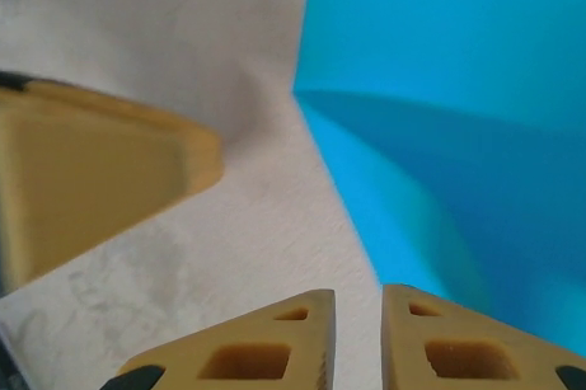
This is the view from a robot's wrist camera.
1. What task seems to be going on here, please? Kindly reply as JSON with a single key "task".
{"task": "possibly handling or folding a blue sheet with a gripper"}
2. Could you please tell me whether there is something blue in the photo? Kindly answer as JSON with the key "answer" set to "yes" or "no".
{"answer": "yes"}
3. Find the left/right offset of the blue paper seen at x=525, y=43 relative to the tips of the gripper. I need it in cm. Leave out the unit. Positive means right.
3.6
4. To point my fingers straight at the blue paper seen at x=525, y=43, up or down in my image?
up
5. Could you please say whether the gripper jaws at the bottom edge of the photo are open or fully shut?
Slightly open
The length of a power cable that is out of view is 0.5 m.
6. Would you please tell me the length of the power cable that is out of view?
The power cable is 0.5 m long.
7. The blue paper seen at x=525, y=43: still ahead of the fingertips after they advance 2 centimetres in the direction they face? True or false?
True
